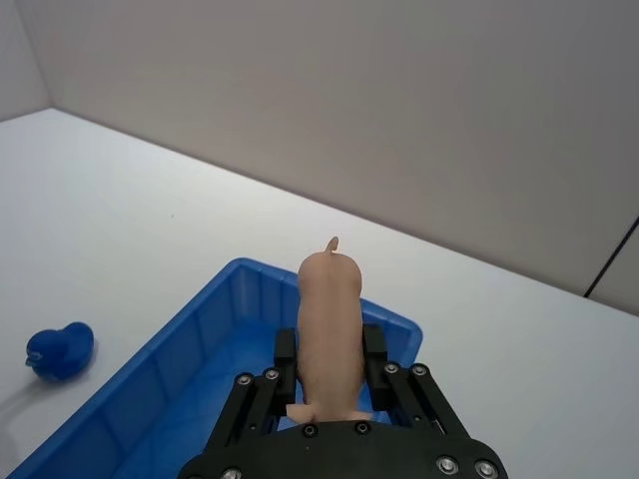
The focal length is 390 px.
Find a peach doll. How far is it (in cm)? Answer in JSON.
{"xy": [327, 298], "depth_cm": 16.6}
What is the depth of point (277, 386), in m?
0.145
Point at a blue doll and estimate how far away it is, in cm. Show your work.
Pixel: (61, 351)
Edge pixels: (54, 329), (67, 379)
Size in the image = sqrt((67 - 54)^2 + (379 - 329)^2) = 52 px
Physical size ≈ 4.4 cm
Depth = focal length * physical size / size in the image = 390 * 4.4 / 52 = 33.0 cm
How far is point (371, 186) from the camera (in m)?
0.516
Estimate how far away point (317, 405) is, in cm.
14.9
